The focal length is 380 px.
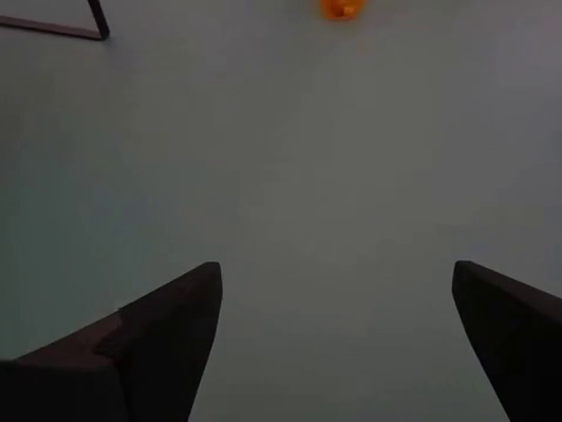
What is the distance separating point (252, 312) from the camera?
17.7 cm

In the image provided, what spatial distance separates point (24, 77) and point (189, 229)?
0.193 meters

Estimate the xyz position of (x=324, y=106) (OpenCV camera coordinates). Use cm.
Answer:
(3.1, -7.3, 26.3)

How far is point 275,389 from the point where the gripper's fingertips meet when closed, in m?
0.075

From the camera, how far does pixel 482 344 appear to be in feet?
0.291

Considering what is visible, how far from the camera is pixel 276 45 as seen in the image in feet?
1.009

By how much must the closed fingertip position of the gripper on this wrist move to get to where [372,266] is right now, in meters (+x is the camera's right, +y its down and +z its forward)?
(0.030, 0.008, 0.081)

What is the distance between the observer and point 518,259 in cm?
18.9

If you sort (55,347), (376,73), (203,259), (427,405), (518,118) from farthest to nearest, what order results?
(376,73)
(518,118)
(203,259)
(427,405)
(55,347)

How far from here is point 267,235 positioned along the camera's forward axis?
0.202 m

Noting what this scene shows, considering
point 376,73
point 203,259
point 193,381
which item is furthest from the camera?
point 376,73

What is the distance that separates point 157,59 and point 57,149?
105mm

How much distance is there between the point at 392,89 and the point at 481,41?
0.350 feet

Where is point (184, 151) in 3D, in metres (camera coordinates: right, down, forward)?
(-0.060, -0.037, 0.240)

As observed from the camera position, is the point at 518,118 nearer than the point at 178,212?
No

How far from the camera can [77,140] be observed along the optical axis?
24.8 centimetres

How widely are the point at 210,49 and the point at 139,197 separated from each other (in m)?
0.150

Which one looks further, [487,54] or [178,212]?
[487,54]

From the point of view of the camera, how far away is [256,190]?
0.220 metres

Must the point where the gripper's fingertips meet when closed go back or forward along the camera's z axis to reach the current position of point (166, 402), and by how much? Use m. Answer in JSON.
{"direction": "back", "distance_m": 0.032}

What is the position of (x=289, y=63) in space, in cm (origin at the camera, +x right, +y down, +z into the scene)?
(0.7, -11.3, 29.2)

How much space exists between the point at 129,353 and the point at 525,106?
0.970ft

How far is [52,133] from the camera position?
9.93 inches

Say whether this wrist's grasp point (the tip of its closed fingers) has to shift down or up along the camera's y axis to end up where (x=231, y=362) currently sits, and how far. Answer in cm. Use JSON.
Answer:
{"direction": "down", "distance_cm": 4.5}

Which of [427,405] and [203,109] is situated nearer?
[427,405]

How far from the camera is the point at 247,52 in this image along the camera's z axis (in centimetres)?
30.2

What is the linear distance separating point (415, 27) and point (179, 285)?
12.68 inches
